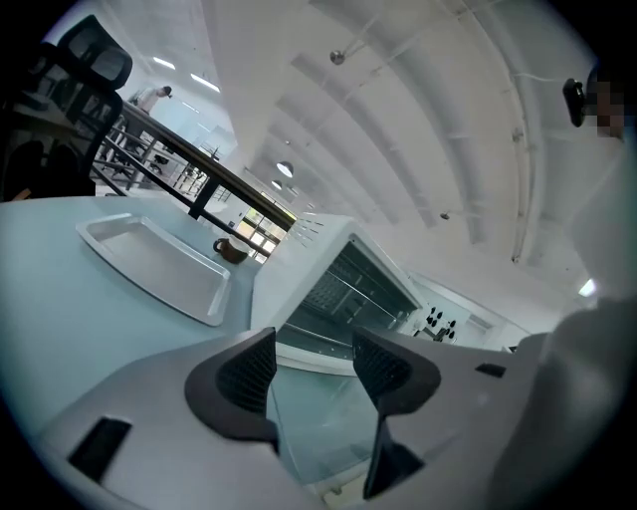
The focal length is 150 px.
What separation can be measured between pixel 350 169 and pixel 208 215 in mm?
4163

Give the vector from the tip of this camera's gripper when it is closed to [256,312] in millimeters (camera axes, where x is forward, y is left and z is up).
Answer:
(156, 123, -55)

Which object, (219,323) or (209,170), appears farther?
(209,170)

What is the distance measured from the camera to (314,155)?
3.922 metres

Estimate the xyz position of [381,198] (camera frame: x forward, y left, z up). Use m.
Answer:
(4.191, -1.969, 1.725)

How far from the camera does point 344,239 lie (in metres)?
0.208

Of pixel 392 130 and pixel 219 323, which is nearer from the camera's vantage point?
pixel 219 323

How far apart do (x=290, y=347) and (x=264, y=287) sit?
13.4cm

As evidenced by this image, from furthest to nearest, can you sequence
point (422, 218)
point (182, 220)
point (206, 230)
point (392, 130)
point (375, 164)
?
point (422, 218) > point (375, 164) > point (392, 130) > point (206, 230) > point (182, 220)

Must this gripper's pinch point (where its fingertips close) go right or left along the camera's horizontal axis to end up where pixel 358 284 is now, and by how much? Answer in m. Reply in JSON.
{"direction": "right", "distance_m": 0.157}

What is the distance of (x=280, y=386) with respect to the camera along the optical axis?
19.0cm

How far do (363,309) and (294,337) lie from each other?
0.291 m

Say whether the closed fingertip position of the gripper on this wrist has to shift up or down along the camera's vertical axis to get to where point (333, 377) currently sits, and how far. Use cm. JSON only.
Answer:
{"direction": "down", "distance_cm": 22.3}

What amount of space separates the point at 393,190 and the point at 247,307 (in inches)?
175.08

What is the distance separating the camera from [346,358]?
1.152ft

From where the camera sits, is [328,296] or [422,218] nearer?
[328,296]

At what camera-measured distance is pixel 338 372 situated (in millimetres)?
283

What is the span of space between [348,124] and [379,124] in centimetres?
69.8

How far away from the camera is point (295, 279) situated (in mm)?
219

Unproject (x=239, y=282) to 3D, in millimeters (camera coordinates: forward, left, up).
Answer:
(400, 221, -77)

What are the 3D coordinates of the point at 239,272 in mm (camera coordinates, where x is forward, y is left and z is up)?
(451, 248, -54)

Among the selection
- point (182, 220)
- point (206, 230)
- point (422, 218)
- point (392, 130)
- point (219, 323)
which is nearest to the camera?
point (219, 323)

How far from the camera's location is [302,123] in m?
3.040

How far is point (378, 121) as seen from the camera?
219.3 cm

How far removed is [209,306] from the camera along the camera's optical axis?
0.237 m

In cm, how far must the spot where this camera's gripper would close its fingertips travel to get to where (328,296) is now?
45.0

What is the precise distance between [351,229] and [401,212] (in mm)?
4911
